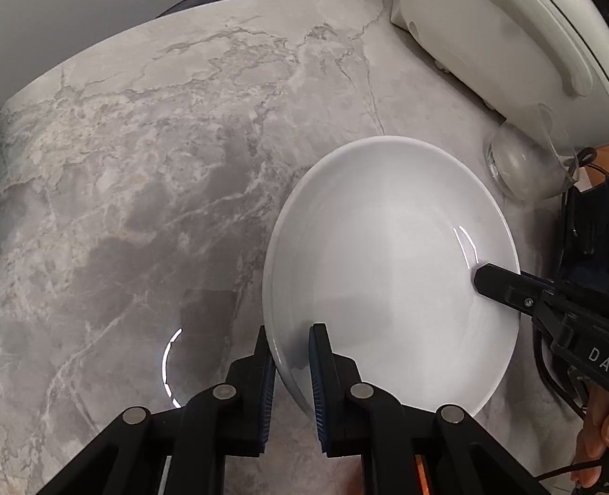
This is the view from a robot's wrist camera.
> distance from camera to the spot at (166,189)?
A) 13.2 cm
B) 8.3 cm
A
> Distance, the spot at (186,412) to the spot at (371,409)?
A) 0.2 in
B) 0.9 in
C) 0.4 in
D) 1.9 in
D
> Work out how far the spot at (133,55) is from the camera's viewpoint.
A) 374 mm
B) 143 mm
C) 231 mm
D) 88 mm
B
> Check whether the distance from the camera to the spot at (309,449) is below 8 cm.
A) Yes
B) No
B
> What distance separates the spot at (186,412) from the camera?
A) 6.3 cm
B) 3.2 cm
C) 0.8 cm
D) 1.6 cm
A
